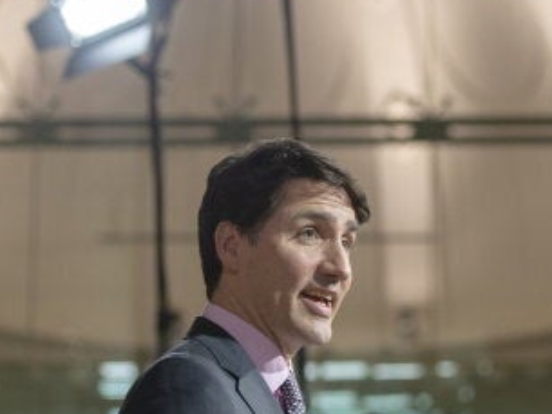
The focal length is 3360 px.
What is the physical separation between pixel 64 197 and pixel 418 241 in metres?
1.99

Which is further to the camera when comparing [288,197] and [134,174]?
[134,174]

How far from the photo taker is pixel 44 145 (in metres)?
18.9

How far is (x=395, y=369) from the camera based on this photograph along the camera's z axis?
59.9 feet

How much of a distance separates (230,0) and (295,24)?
1.31 feet

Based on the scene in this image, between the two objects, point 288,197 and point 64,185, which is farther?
point 64,185

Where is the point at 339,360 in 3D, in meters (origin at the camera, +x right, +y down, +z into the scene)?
(0.35, 0.84, 18.30)

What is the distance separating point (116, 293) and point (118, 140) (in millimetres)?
950

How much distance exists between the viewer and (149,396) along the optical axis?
4.39m

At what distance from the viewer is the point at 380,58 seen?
18863mm

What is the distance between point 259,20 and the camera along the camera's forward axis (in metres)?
18.9

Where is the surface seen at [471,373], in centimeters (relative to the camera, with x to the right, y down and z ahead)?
(107, 91, 1830)

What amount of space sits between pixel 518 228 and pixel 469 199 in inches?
12.4

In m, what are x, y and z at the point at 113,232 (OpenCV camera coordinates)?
(-0.90, 0.14, 18.57)

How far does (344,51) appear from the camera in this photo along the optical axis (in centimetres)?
1888

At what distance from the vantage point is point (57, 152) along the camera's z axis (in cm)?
1887

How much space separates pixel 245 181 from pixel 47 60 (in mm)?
14254

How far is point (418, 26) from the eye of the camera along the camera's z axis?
1896cm

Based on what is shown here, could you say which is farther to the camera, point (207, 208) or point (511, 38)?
point (511, 38)

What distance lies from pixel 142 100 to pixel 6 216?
1.03 meters

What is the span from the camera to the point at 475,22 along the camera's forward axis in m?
18.9
